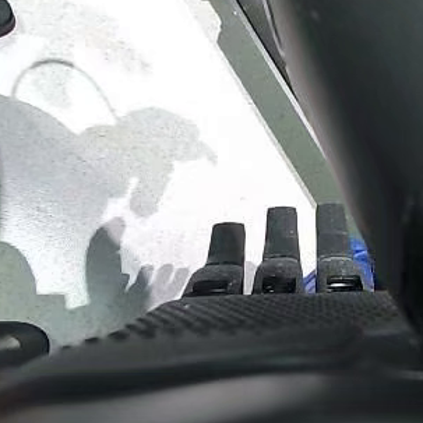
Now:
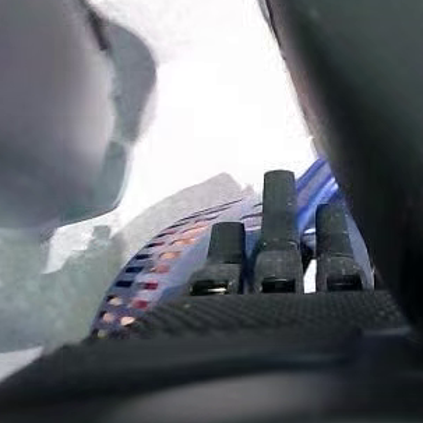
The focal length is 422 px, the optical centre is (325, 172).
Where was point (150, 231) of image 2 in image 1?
hidden
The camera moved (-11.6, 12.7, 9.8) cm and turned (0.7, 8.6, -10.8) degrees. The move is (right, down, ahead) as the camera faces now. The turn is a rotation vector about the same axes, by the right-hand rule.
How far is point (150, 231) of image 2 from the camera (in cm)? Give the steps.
Match in image 1: hidden, so can't triangulate
Estimated depth ≈ 46.8 cm
